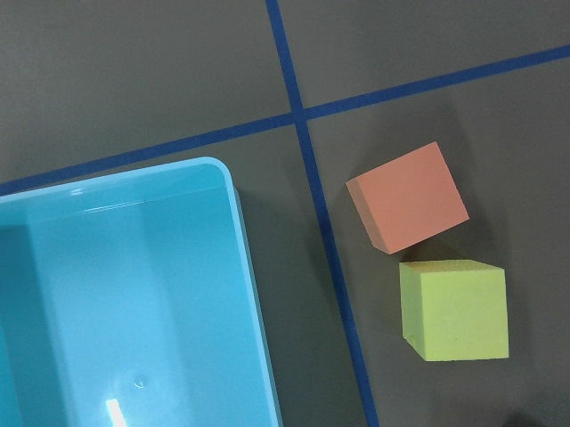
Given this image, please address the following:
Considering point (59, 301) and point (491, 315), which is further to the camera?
point (59, 301)

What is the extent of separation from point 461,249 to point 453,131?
0.102 m

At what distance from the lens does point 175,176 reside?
0.923ft

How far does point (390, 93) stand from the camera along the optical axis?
354 mm

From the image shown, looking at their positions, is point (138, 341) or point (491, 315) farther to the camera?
point (138, 341)

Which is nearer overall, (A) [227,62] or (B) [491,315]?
(B) [491,315]

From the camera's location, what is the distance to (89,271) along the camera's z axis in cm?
36.0

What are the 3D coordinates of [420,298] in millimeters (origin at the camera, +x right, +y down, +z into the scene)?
(99, 61, 301)

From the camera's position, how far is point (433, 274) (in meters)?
0.299

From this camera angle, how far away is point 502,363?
1.180ft

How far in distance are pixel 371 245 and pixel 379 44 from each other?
17.2 centimetres

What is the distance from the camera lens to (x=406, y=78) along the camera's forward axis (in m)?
0.354

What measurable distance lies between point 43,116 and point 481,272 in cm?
38.0

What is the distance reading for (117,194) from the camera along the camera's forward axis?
12.09 inches

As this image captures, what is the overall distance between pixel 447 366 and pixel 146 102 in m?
0.348

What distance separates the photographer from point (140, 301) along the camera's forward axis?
14.17 inches

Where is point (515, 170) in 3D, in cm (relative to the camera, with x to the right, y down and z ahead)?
(19.8, -3.9, 35.5)

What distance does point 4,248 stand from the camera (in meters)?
0.360

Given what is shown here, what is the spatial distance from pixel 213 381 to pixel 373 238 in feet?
0.611

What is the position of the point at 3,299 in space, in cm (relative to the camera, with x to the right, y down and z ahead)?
(-24.7, 7.4, 36.1)

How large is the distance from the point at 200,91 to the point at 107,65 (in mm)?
84
